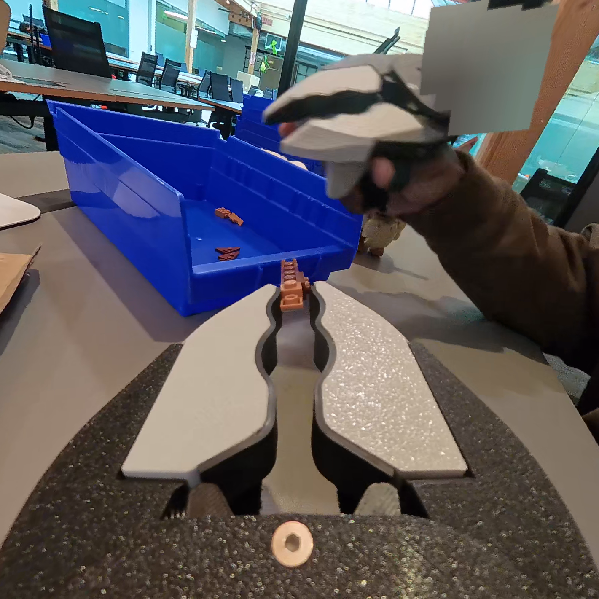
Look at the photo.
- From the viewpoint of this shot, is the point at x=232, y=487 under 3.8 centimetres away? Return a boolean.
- False
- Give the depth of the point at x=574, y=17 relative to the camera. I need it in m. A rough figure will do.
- Around 1.32 metres.
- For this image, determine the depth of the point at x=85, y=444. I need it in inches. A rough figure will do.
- Around 3 inches.
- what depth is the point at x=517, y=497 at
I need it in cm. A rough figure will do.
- Around 6 centimetres.
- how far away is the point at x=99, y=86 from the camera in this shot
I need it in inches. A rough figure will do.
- Around 84 inches.
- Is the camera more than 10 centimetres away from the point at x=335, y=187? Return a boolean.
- True
